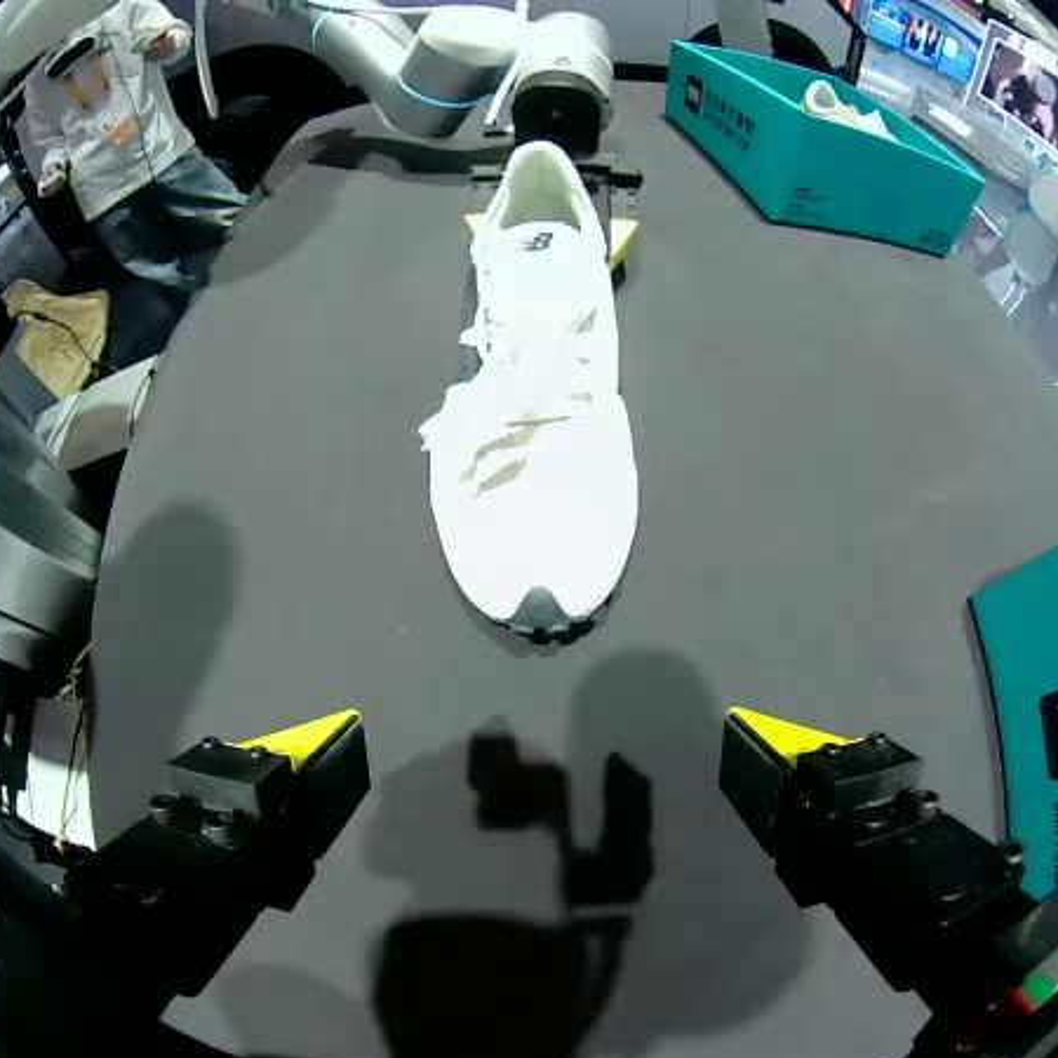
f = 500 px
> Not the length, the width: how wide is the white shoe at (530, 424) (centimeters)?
8.6
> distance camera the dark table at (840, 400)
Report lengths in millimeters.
306
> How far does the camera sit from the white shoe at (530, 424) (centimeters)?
21.7
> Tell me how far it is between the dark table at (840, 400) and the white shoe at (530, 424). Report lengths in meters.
0.244
